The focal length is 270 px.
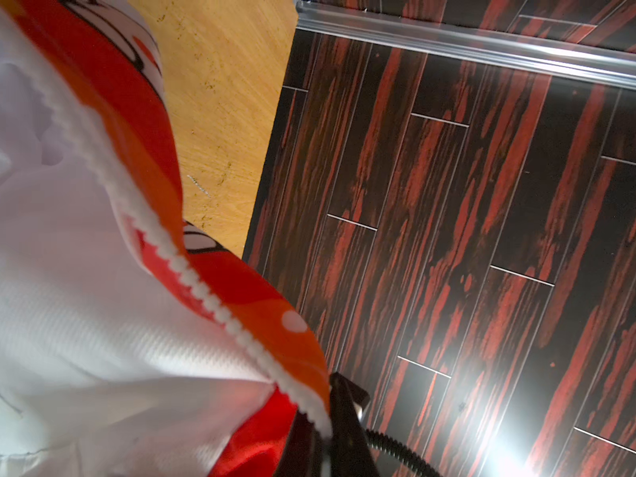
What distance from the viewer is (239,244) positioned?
552 millimetres

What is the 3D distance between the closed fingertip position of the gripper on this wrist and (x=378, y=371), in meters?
0.544

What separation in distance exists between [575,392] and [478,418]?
17.7cm

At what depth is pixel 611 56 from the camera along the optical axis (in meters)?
0.432

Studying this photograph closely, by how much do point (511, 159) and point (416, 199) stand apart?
180mm

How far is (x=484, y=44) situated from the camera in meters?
0.483

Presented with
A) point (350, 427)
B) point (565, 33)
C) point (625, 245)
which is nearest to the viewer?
point (350, 427)

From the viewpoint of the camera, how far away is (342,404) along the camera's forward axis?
0.253ft

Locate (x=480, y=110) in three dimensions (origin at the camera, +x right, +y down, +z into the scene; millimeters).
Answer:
(309, -226, 506)

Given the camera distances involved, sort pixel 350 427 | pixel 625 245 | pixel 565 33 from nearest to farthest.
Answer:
pixel 350 427
pixel 565 33
pixel 625 245

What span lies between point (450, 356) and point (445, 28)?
584mm

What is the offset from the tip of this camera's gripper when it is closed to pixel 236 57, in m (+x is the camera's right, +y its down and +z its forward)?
(-0.119, -0.298, 0.302)

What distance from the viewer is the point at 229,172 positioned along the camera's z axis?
1.488 ft

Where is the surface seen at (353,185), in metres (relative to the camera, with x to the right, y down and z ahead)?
(0.077, -0.105, 0.567)

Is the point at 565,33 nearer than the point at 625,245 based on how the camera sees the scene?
Yes

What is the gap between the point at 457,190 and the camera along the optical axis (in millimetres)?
518

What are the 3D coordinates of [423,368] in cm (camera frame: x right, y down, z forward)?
(22.0, 25.4, 54.9)

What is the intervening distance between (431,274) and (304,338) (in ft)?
1.647

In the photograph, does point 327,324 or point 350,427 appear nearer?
point 350,427

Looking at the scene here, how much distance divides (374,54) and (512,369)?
64.5cm

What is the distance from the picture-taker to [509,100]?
0.495 metres

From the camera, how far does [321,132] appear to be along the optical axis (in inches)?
22.80

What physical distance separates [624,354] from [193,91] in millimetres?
802

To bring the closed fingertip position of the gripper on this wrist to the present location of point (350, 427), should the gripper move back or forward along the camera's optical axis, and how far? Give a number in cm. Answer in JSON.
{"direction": "back", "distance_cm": 2.6}

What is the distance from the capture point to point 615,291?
0.462 meters

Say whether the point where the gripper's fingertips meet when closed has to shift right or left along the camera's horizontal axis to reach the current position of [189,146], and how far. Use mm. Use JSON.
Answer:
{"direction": "left", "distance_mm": 170}

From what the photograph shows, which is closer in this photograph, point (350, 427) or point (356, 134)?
point (350, 427)
